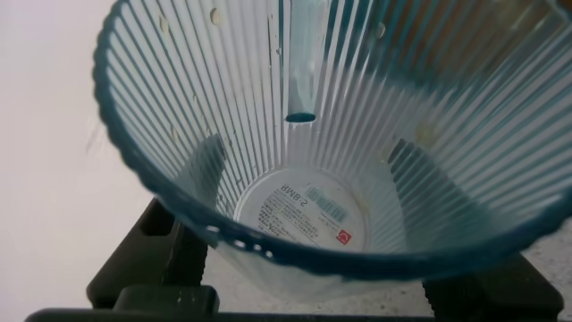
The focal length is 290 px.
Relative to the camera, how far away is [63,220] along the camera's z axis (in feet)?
1.330

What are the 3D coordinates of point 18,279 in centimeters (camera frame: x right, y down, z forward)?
(-42.0, 19.1, 45.8)

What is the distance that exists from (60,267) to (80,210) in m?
0.143

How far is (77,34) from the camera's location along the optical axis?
11.33 inches

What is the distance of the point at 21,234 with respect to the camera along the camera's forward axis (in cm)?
40.2

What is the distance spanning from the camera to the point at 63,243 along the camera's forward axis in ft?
1.424

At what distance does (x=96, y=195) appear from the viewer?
0.393m

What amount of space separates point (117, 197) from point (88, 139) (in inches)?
4.16

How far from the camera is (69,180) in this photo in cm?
36.2

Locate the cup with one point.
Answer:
[304, 206]

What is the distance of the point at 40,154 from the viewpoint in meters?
0.330

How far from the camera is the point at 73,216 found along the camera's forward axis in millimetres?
405

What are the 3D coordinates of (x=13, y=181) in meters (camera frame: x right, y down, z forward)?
(-0.323, 0.026, 0.346)

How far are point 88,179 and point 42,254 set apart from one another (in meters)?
0.181
